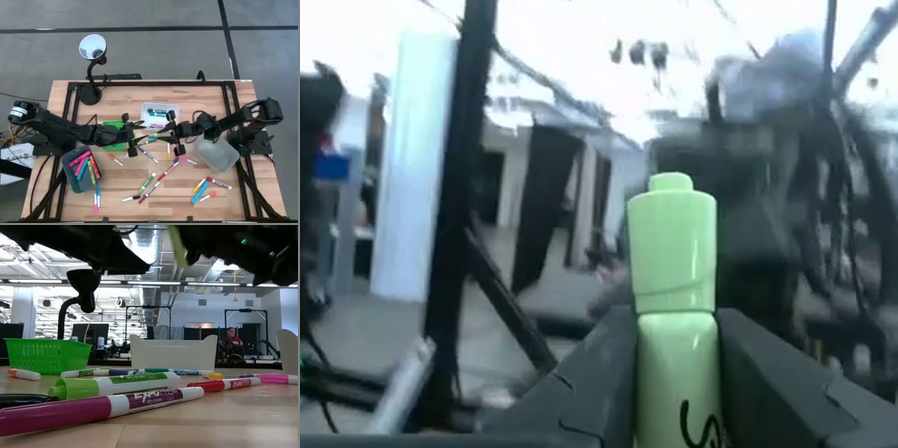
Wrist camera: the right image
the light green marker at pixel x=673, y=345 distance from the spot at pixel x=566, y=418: 3.5cm
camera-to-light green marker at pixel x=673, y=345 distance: 9.2cm
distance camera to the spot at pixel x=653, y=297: 9.8cm
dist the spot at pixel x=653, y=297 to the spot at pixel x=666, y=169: 17.9cm
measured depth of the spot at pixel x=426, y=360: 60.0cm
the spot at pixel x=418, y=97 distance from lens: 418.3cm
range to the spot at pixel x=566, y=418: 6.2cm
